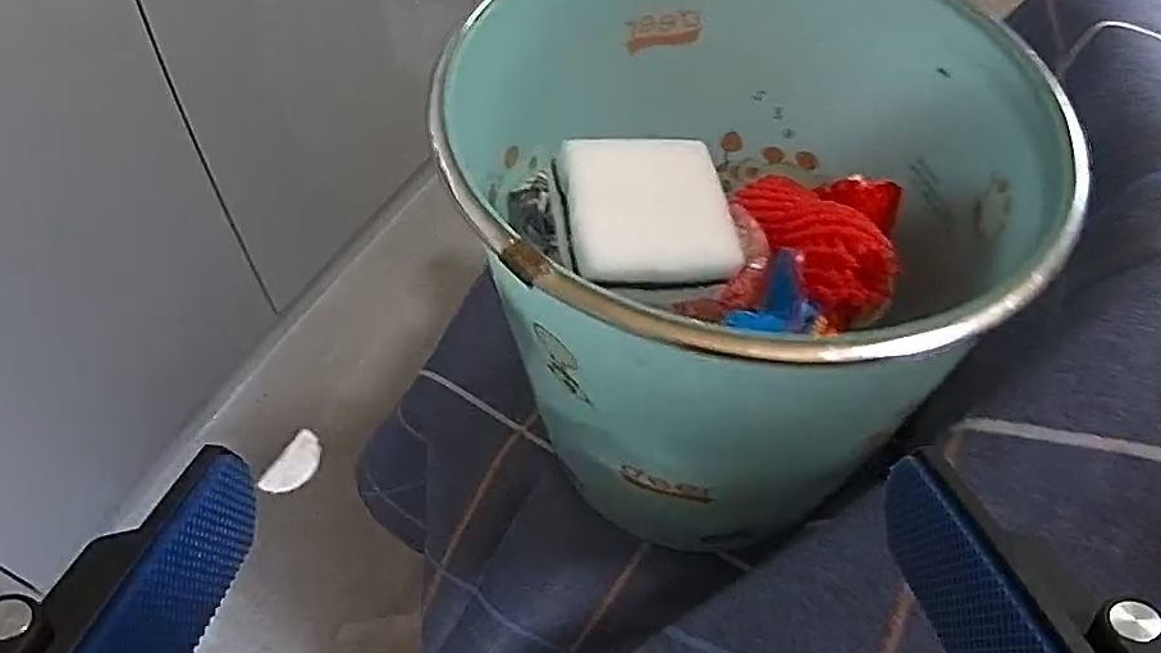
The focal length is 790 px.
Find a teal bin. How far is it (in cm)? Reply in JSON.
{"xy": [804, 55], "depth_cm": 35.2}
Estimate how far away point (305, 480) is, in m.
0.76
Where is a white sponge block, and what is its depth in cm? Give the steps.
Position in the image: (647, 211)
Edge pixels: (566, 211), (728, 211)
Size in the image = 728 − 566 = 162 px
Real size ≈ 5.8 cm
Distance = focal length × real size / size in the image = 790 × 5.8 / 162 = 28.3 cm
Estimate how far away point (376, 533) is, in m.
0.73
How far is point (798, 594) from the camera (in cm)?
22.2
